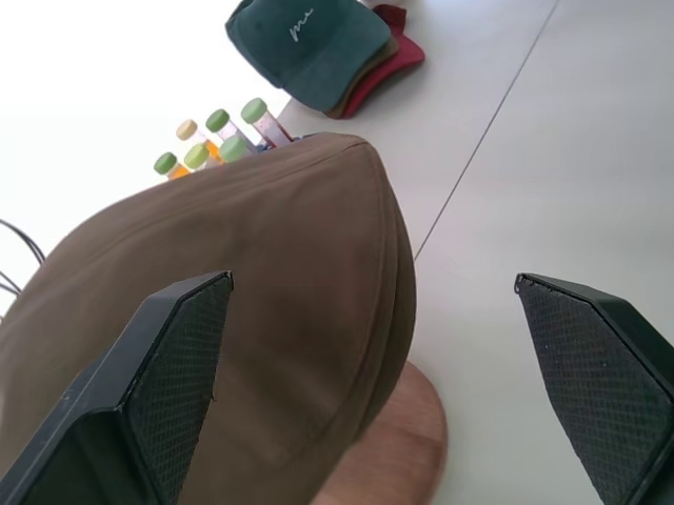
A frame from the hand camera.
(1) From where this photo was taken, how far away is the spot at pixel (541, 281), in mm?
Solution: 93 mm
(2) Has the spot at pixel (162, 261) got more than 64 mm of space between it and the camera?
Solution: yes
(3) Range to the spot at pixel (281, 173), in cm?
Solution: 15.9 cm
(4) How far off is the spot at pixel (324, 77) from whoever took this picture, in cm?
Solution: 58.6 cm
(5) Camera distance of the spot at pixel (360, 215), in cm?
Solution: 13.6 cm
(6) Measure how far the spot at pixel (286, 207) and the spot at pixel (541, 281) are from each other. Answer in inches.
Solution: 3.3 in
